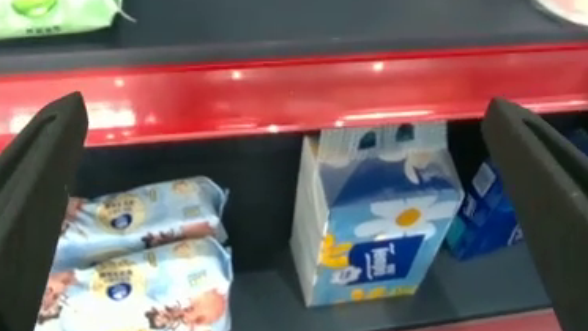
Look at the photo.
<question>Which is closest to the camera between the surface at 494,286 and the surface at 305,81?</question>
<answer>the surface at 305,81</answer>
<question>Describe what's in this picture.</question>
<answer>A gripper's two dark fingers frame a shelf with a red edge above it, holding light blue soft packs on the left, a blue and white carton with a daisy in the middle, and a darker blue package on the right.</answer>
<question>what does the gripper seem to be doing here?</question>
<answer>It looks like it's reaching toward a carton on a store-style shelf, probably to pick it up.</answer>
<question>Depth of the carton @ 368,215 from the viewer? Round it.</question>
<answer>20 inches</answer>
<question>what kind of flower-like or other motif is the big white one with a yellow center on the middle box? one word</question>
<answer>daisy</answer>
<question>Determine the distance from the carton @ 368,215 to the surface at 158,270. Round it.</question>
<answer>9 inches</answer>
